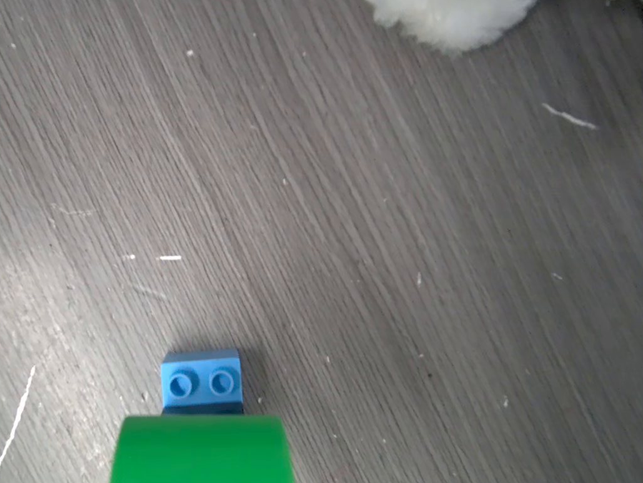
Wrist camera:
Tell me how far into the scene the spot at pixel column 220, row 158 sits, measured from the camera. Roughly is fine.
18 cm.
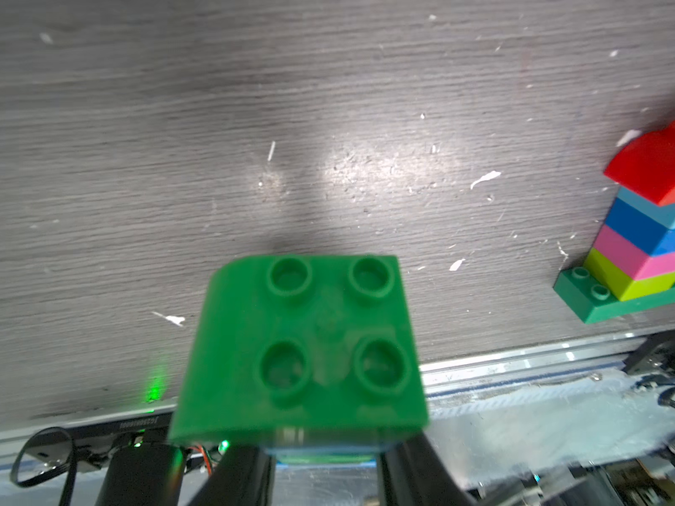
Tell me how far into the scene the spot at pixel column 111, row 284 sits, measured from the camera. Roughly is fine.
15 cm.
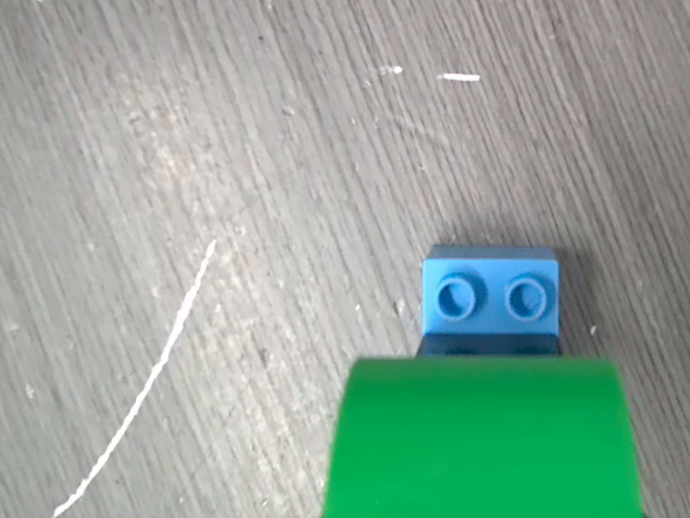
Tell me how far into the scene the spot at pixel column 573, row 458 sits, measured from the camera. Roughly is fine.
7 cm.
